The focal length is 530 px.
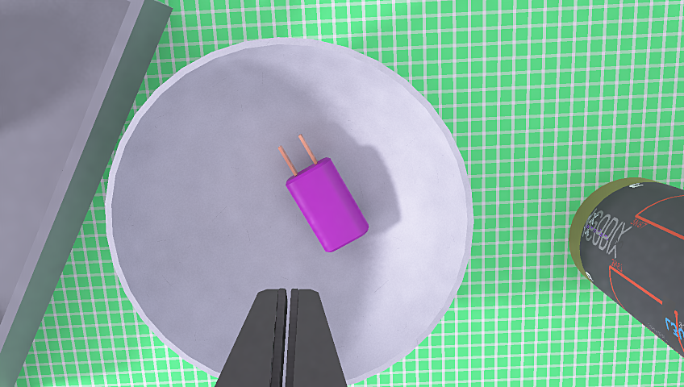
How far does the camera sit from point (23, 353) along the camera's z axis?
1.058 feet

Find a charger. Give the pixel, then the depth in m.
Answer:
[325, 201], 0.285 m

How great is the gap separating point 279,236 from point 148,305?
8.0cm

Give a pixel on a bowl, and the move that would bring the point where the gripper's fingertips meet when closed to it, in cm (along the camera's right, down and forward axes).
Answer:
(242, 221), offset (-4.6, -0.7, 18.8)

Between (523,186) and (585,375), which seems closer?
(523,186)

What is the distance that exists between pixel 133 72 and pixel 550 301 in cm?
27.1

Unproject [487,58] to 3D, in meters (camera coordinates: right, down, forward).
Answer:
(0.080, -0.074, 0.292)

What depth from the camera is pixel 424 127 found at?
0.26m

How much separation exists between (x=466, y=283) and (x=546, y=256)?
0.05 metres

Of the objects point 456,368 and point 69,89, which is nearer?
point 69,89

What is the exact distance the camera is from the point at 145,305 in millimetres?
265

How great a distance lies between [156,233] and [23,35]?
130mm

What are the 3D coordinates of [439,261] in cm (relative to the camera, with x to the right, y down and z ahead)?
(5.0, 3.5, 27.5)

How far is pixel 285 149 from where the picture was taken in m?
0.30

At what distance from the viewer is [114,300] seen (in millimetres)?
322

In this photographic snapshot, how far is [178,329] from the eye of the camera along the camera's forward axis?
274 millimetres

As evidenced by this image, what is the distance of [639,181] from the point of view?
295 mm

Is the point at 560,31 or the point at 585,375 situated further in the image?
the point at 585,375

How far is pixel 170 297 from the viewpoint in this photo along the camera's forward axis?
0.28m
